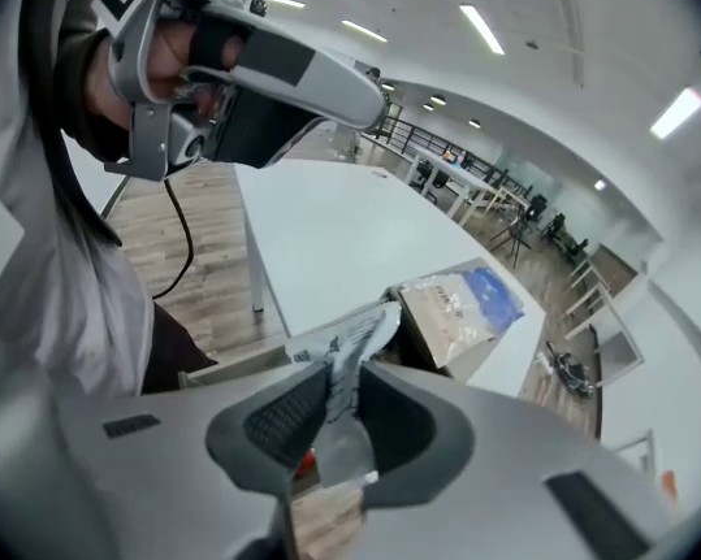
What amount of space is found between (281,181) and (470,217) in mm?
3537

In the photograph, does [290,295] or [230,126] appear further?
[290,295]

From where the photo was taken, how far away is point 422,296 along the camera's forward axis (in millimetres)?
200

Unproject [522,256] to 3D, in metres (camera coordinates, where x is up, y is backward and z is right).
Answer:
(0.374, -2.878, 3.090)

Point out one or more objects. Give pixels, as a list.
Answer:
- small silver packet [355, 335]

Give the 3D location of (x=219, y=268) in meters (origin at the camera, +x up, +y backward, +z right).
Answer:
(0.063, -1.069, -0.805)

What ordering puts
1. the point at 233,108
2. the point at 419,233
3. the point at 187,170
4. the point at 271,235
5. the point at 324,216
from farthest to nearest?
the point at 187,170, the point at 419,233, the point at 324,216, the point at 271,235, the point at 233,108

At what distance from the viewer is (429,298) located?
0.203 meters

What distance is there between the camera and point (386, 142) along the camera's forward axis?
487.2 cm

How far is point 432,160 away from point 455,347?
2.379 m

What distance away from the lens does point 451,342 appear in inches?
6.85

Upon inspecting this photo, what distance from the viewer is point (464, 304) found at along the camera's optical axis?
21.6cm

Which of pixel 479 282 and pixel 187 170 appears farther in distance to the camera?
pixel 187 170

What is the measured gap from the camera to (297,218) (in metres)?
0.341

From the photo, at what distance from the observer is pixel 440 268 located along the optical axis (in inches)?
15.03

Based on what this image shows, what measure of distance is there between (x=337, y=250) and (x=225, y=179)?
218.2cm

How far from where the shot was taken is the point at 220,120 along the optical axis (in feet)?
0.311

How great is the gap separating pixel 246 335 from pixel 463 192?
218.3 cm
